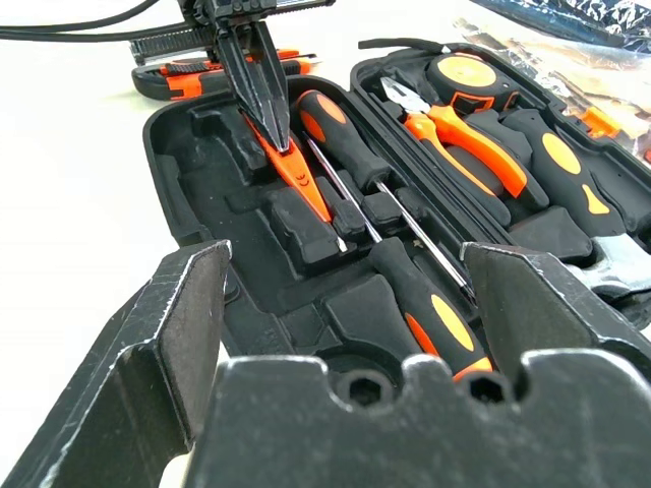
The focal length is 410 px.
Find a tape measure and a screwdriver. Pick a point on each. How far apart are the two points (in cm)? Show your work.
Tape measure: at (469, 85), depth: about 30.2 cm
Screwdriver: at (439, 329), depth: about 18.8 cm
Offset in the image plane: about 16.7 cm
Depth offset = 30.2 - 18.8 = 11.4 cm
Straight-line distance = sqrt(offset in the image plane^2 + depth offset^2) = sqrt(16.7^2 + 11.4^2) = 20.2 cm
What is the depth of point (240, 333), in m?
0.176
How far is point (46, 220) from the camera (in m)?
0.227
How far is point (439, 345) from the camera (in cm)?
18.5
